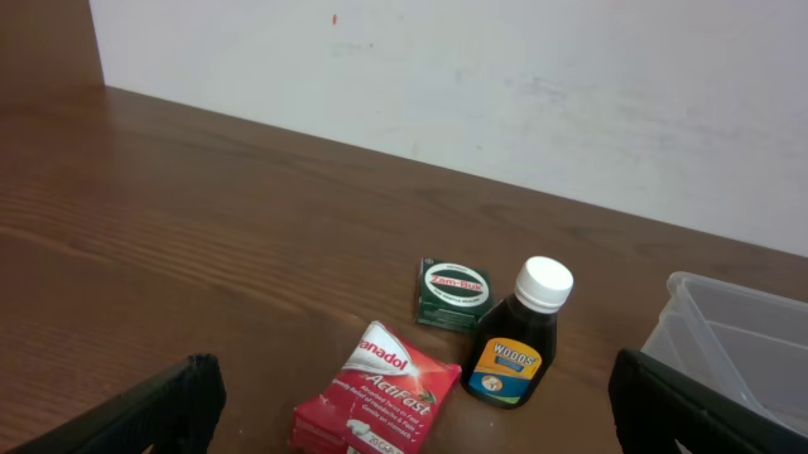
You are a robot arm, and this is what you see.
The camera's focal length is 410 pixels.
Operator: the white cap less than 0.2 meters from the end effector fingertips
Robot: yes
Operator: the small green box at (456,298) less than 0.1 meters from the end effector fingertips
Robot: no
